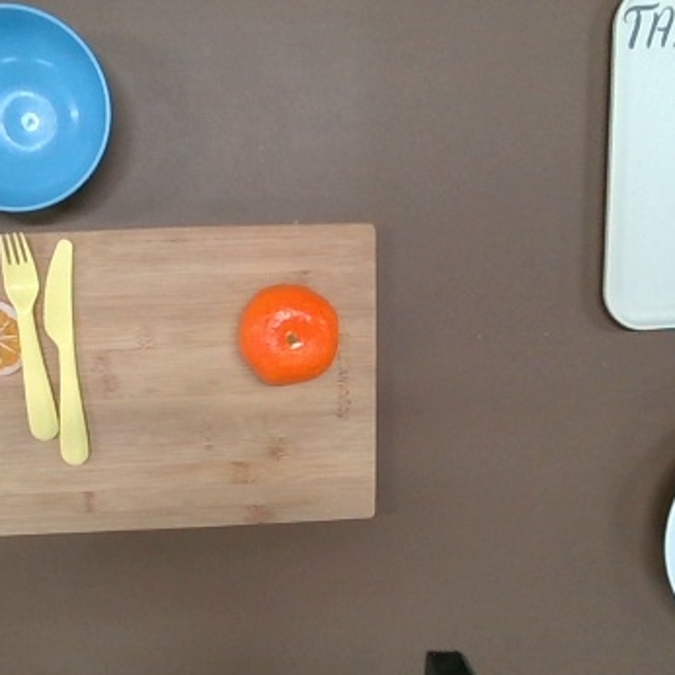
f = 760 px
Operator: Which direction, left or right, would you tug the cutting board at (199,443) to get it farther from the middle of the image?
Robot: left
Operator: Would the cutting board at (199,443) have to move rightward in the picture to reach its centre?
Robot: yes
